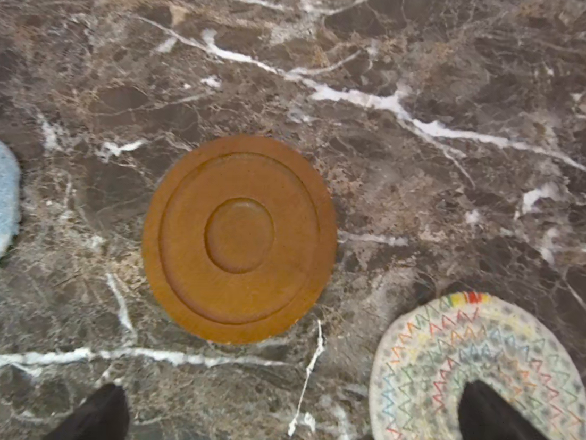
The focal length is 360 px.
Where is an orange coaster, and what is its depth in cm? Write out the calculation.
Pixel: (238, 245)
Edges: (143, 239), (336, 239)
Size in the image = 336 - 143 = 193 px
Physical size ≈ 10.7 cm
Depth = focal length · physical size / size in the image = 360 · 10.7 / 193 = 20.0 cm
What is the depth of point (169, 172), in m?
0.21
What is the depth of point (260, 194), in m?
0.21
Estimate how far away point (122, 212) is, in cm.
21.6
